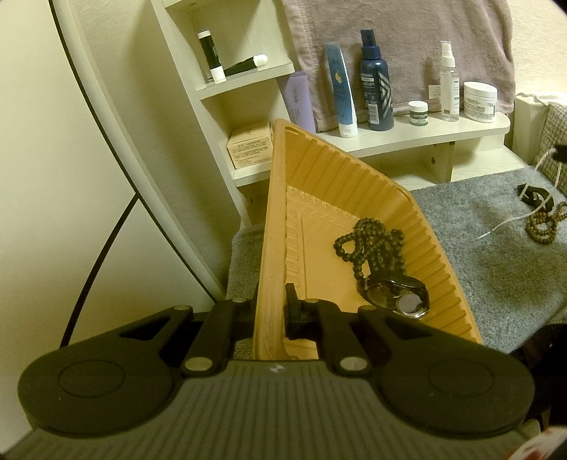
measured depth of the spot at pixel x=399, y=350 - 6.0cm
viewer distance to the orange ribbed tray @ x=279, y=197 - 16.6cm
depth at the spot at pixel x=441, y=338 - 6.3cm
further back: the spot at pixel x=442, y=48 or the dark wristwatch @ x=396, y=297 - the spot at pixel x=442, y=48
